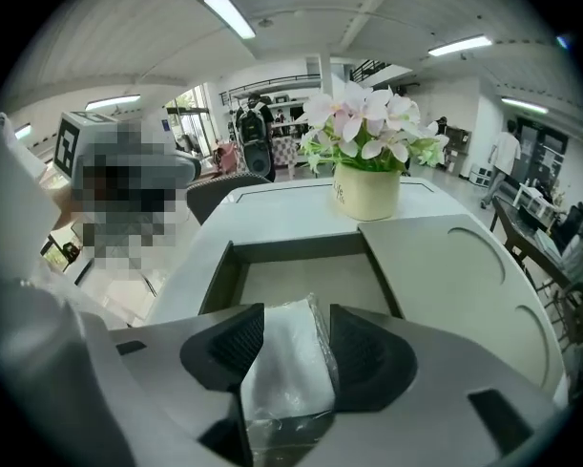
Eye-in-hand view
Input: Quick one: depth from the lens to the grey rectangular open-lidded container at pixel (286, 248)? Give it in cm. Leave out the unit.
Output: 15.8
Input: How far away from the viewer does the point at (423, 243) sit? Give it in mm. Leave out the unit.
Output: 107
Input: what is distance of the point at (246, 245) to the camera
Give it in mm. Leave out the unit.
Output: 155
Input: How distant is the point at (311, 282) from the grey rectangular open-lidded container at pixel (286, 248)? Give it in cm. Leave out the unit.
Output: 4.5
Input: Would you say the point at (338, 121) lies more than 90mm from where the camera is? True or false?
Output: true
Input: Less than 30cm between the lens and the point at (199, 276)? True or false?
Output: true
